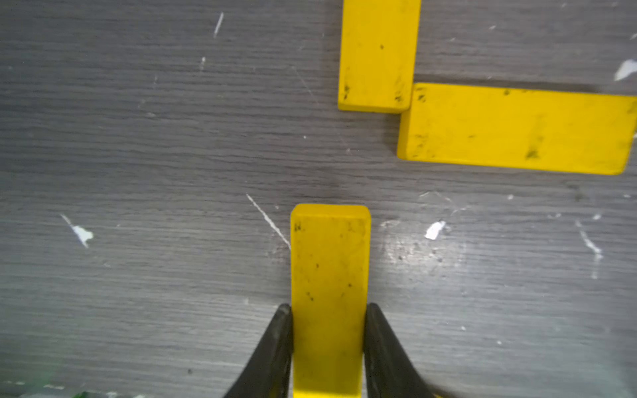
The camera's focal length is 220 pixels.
<question>Estimate the distance from the camera to the spot at <517, 73>. Report lengths in centimetres.</question>
<answer>9.7</answer>
<question>whats closer to the camera the held bar @ <329, 262> or the table @ <138, 172></question>
<answer>held bar</answer>
<question>What depth would a depth sensor at the camera report for the upright bar @ <378, 55>? Report lengths in centimetres.</question>
<answer>8.5</answer>
<question>What's the depth of the spot at <482, 312> in this frame? Report lengths in centimetres.</question>
<answer>11.7</answer>
<question>Work out how far the spot at <318, 124> is from the camera's viewpoint. Report lengths in centimetres.</question>
<answer>10.4</answer>
<question>What is the distance between the camera and the spot at <459, 335>? Report lengths in centimetres.</question>
<answer>12.0</answer>
<question>Guess how far the spot at <242, 113> is from the lens. Report lengths in centimetres.</question>
<answer>10.5</answer>
